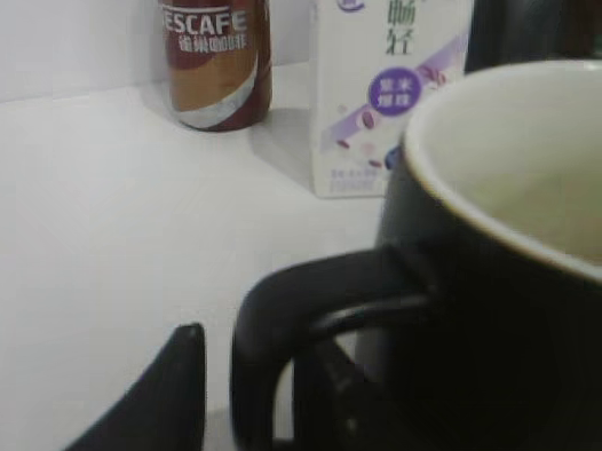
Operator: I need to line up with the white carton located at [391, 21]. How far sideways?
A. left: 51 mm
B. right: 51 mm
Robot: B
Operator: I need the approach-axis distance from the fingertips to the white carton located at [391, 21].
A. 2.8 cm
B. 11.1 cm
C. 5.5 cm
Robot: B
